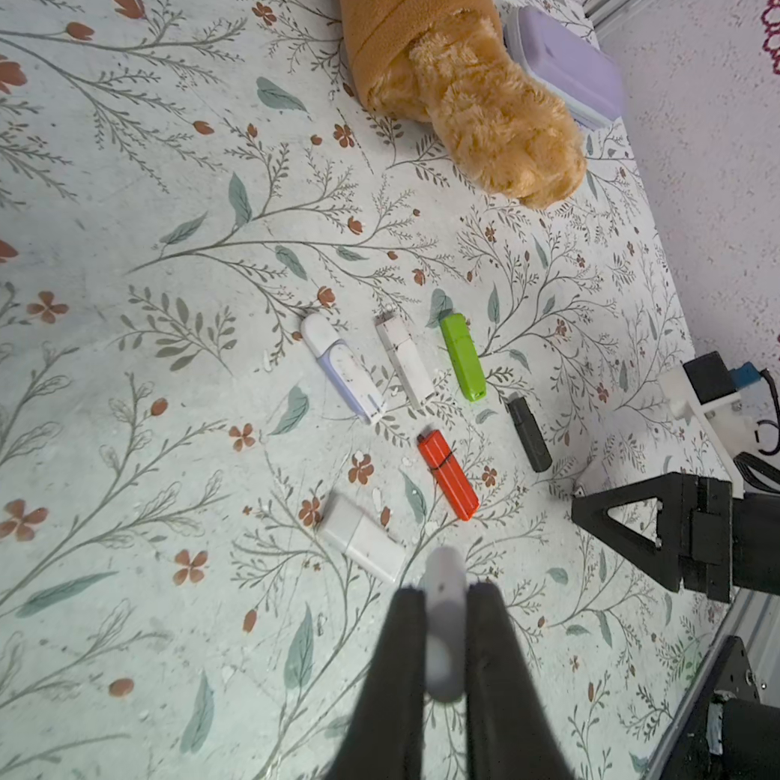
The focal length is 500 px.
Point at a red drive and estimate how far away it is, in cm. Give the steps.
Position in the image: (435, 450)
Endpoints: (426, 434), (471, 516)
Size in the image = √((471 - 426)² + (516 - 434)²) = 94 px
True size ≈ 5.9 cm
Distance = focal length × true size / size in the image = 500 × 5.9 / 94 = 31.4 cm
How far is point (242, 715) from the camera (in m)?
0.219
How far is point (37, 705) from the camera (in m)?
0.176
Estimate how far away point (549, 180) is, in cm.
31.2
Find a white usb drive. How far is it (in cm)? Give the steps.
Position in the image: (390, 325)
Endpoints: (386, 316), (424, 398)
Size in the image = √((424 - 386)² + (398 - 316)²) = 90 px
True size ≈ 5.6 cm
Distance = focal length × true size / size in the image = 500 × 5.6 / 90 = 31.1 cm
